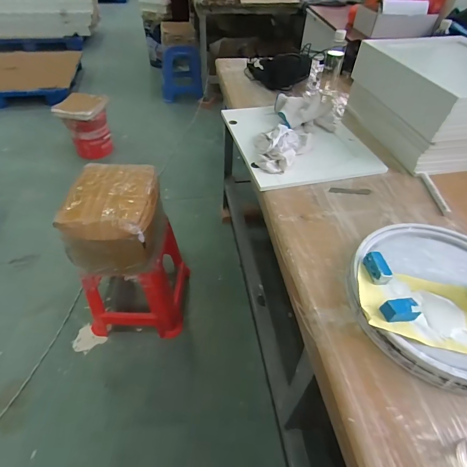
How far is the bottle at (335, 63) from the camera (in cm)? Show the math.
Edges: (339, 29), (328, 90)
True span ≈ 20.7 cm
Span in pixels = √((339 - 328)² + (90 - 29)²) = 62 px
Focal length ≈ 310 px
Distance from the camera = focal length · true span / span in pixels = 310 · 20.7 / 62 = 103.5 cm
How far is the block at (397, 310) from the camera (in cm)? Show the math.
Edges: (379, 310), (419, 307)
True span ≈ 5.9 cm
Span in pixels = √((419 - 379)² + (310 - 307)²) = 40 px
Distance from the camera = focal length · true span / span in pixels = 310 · 5.9 / 40 = 45.7 cm
